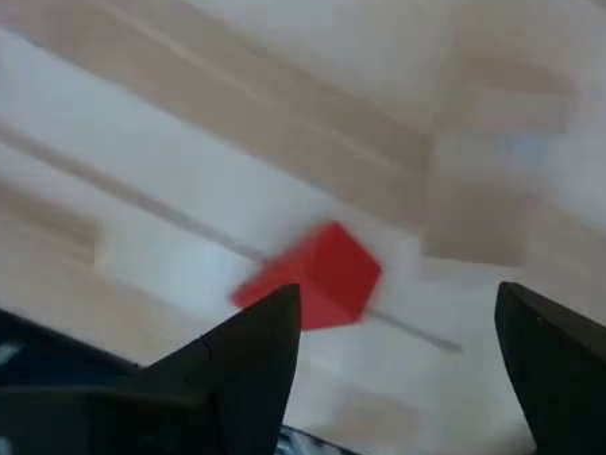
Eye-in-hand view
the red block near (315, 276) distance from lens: 15.8 cm
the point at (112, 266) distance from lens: 20.8 cm
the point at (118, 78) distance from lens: 15.5 cm
